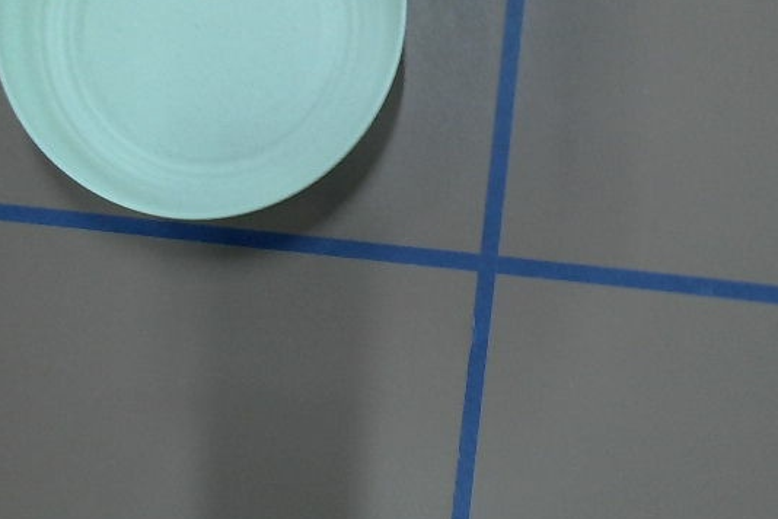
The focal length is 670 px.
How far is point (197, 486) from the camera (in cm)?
39.4
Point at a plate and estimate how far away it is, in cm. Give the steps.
Pixel: (197, 104)
Endpoints: (12, 104), (380, 104)
Apparent size = 380 - 12 = 368 px
Physical size ~ 20.3 cm
Distance = focal length * physical size / apparent size = 670 * 20.3 / 368 = 37.0 cm
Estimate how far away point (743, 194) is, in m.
0.378
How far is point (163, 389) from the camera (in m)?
0.395
